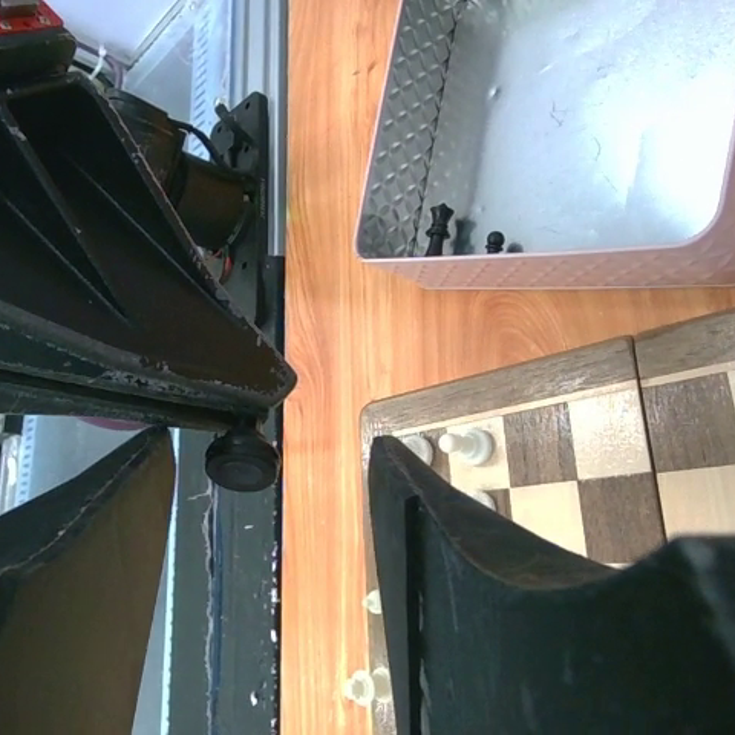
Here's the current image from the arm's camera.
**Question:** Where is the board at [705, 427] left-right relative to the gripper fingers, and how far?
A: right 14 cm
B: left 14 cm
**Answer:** A

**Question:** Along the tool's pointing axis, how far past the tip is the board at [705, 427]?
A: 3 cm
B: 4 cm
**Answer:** B

